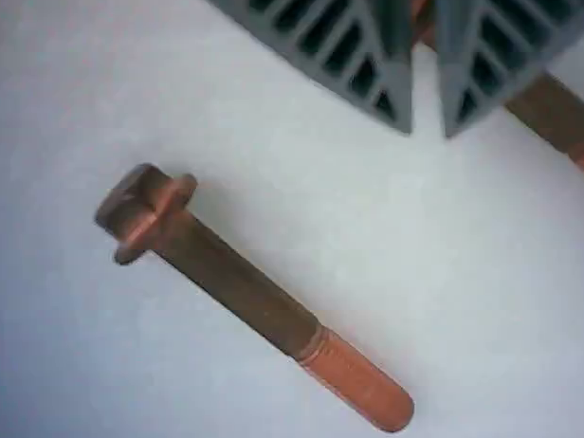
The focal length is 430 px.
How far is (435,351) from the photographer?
0.547ft

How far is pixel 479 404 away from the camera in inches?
6.32

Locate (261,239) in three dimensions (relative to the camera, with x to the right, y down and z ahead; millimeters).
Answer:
(-13, 8, 179)

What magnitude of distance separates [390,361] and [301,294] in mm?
41

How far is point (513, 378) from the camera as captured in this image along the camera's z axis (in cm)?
16.4

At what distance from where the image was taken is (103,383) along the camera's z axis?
158 millimetres

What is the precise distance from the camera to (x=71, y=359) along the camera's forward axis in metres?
0.16

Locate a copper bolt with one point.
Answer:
(247,296)

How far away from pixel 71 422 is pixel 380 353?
0.375ft

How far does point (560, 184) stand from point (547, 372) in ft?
0.27

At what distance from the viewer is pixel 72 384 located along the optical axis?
0.515 feet

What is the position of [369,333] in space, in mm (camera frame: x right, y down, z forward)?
(30, 44, 168)

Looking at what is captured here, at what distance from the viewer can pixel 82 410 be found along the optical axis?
0.15 meters

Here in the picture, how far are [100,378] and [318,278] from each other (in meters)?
0.09

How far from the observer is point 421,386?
0.16m
